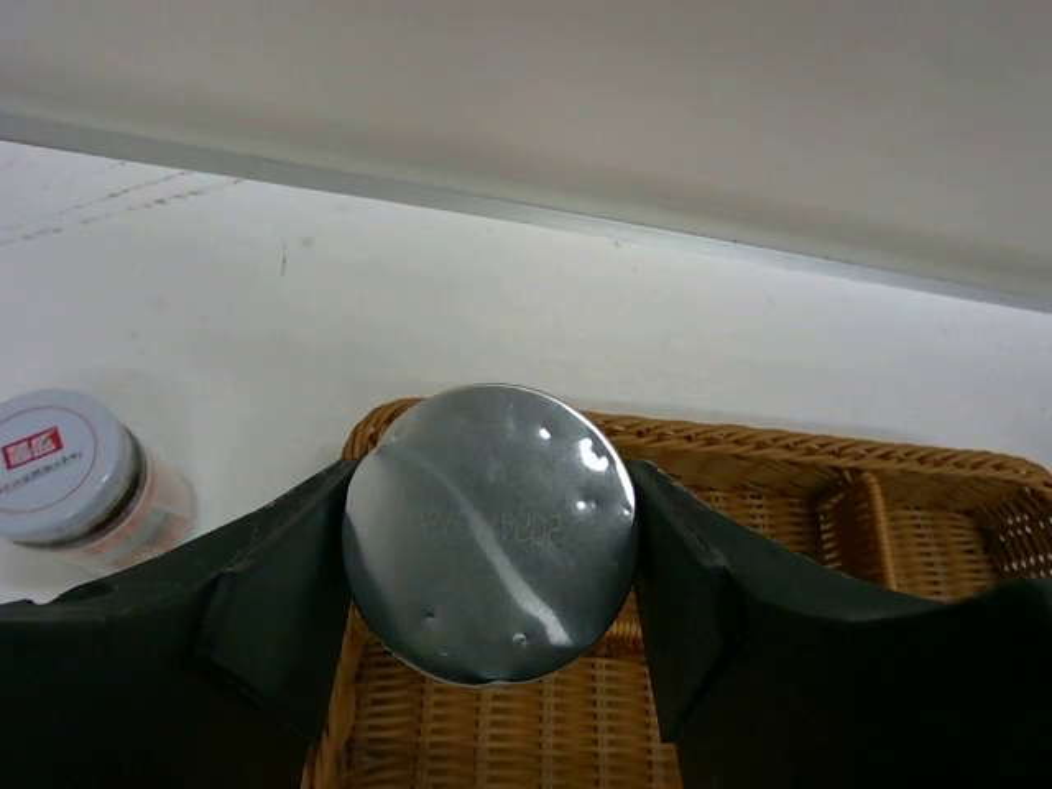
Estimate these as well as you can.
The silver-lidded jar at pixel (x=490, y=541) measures 55 mm across.
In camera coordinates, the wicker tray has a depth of 384 mm.
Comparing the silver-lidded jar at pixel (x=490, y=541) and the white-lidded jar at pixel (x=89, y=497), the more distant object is the white-lidded jar.
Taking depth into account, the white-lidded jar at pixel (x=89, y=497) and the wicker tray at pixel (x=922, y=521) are 437 mm apart.
